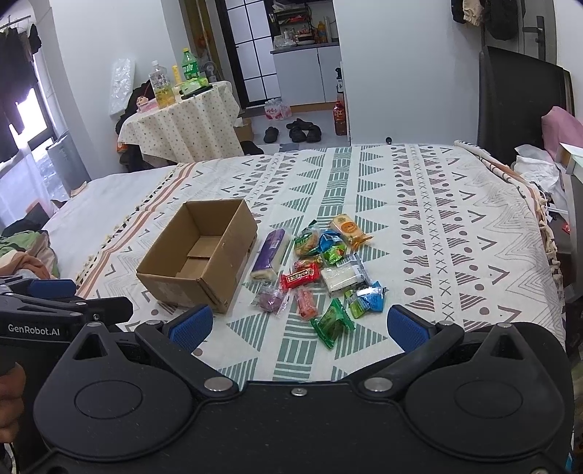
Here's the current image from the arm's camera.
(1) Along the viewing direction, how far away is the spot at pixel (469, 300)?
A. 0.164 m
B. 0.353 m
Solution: B
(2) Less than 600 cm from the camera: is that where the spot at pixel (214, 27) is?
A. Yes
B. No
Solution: A
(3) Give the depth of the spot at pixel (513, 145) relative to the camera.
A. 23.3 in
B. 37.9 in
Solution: A
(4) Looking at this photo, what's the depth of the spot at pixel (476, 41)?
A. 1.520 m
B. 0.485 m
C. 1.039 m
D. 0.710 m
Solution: C
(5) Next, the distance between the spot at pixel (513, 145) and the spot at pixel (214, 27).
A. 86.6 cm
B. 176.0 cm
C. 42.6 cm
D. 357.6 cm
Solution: D
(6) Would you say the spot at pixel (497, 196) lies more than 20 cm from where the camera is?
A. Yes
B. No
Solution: A
